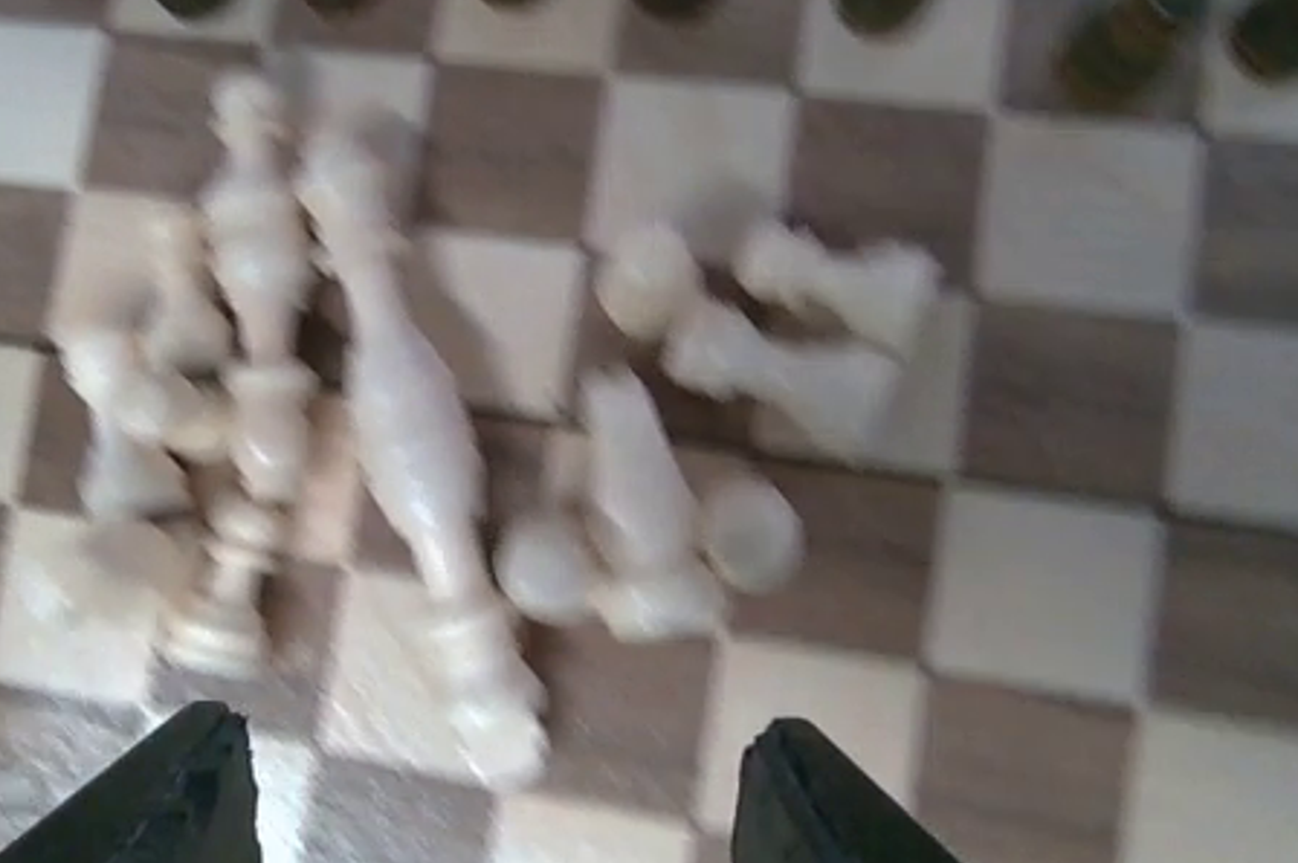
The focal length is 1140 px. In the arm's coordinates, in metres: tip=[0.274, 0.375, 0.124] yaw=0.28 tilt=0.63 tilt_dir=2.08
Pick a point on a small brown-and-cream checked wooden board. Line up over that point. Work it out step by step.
Small brown-and-cream checked wooden board: pixel (1102, 615)
Going straight down, the gripper lands at: (602, 646)
Gap right in the picture ≈ 0.074 m
Gap up in the picture ≈ 0.005 m
Picture right, in the arm's axes = (cos(yaw), sin(yaw)) = (cos(0.28), sin(0.28)) = (0.961, 0.276)
Picture up, in the arm's axes = (-sin(yaw), cos(yaw)) = (-0.276, 0.961)
Move = gap right * picture right + gap up * picture up = 0.074 * (0.961, 0.276) + 0.005 * (-0.276, 0.961) = (0.070, 0.025) m
New position = tip + move = (0.274, 0.375) + (0.070, 0.025) = (0.344, 0.400) m
Length of the move = sqrt(0.070^2 + 0.025^2) = 0.074 m
Lined up already (within 0.02 m)? 0.074 >= 0.02, so no
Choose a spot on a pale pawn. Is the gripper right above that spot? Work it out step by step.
Pale pawn: pixel (650, 276)
Going straight down, the gripper lands at: (602, 646)
Gap right in the picture ≈ 0.010 m
Gap up in the picture ≈ 0.053 m
Picture right, in the arm's axes = (cos(yaw), sin(yaw)) = (cos(0.28), sin(0.28)) = (0.961, 0.276)
Picture up, in the arm's axes = (-sin(yaw), cos(yaw)) = (-0.276, 0.961)
Move = gap right * picture right + gap up * picture up = 0.010 * (0.961, 0.276) + 0.053 * (-0.276, 0.961) = (-0.005, 0.054) m
New position = tip + move = (0.274, 0.375) + (-0.005, 0.054) = (0.269, 0.429) m
Length of the move = sqrt((-0.005)^2 + 0.054^2) = 0.054 m
Lined up (within 0.02 m)? 0.054 >= 0.02, so no
